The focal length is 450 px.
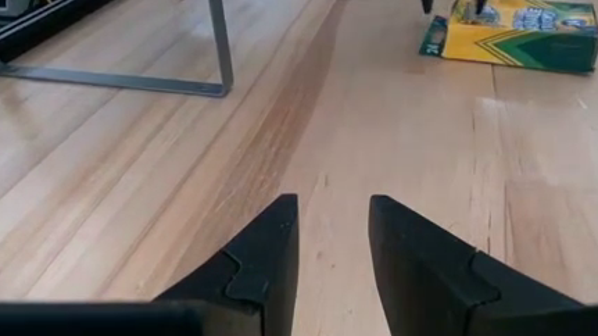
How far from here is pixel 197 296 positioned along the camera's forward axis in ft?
0.201

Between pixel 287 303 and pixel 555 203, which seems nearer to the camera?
pixel 287 303

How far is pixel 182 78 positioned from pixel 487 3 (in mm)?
242

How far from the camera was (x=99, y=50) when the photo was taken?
1.253ft

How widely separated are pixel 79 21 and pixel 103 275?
0.340 metres

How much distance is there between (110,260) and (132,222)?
0.074ft

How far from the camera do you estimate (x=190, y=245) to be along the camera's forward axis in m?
0.206

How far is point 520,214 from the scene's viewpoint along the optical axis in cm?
20.9

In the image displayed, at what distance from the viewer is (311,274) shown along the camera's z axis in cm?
19.0

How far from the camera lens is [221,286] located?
0.065 m

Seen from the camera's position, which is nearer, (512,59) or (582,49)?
(582,49)

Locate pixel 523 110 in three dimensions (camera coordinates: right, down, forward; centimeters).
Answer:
(13.8, -3.5, 27.3)

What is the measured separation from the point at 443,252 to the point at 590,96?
0.879ft

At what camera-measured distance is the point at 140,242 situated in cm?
21.0

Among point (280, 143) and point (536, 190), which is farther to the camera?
point (280, 143)

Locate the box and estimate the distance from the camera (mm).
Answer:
[514,31], 304 mm

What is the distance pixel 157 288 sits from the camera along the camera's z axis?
19.0 centimetres

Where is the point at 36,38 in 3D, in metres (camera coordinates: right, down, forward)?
(-0.239, -0.118, 0.398)
